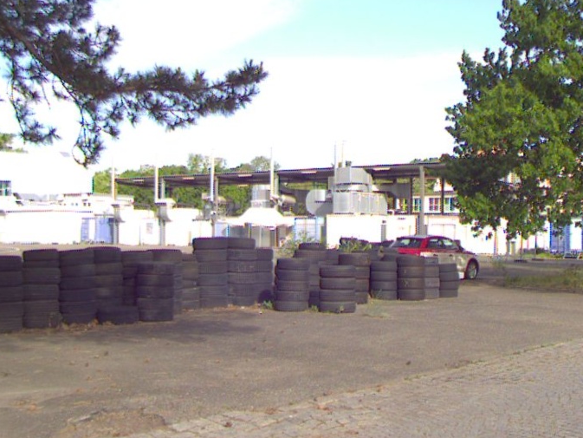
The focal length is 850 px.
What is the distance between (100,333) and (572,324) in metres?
7.27

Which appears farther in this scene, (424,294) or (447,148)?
(447,148)

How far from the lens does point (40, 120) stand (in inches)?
363

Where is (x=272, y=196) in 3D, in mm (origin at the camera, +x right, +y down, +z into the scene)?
(-1757, -2007, 78813)

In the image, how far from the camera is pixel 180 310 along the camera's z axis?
1483 cm

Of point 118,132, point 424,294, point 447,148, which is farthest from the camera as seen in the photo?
point 447,148

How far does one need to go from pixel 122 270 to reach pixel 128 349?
175 inches

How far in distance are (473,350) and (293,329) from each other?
2816 millimetres

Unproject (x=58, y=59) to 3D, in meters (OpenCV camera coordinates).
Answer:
(-2.59, -1.70, 9.48)

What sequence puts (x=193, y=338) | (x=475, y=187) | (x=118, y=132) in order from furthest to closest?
(x=475, y=187)
(x=193, y=338)
(x=118, y=132)

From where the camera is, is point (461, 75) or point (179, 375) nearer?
point (179, 375)

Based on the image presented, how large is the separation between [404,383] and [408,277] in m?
11.6

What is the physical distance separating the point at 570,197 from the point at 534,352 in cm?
1365

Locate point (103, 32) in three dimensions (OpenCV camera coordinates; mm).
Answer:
(-2403, -2281, 10901)

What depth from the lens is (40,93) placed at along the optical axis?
977 centimetres

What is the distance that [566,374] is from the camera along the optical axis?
358 inches

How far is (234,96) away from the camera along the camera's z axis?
10107mm

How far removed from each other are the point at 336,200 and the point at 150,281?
56933 mm

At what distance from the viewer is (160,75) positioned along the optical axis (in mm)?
9666

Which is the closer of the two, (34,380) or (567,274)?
(34,380)

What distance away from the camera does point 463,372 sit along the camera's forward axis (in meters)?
9.33

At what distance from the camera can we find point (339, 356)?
9.91m

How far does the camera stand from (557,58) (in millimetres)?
22847
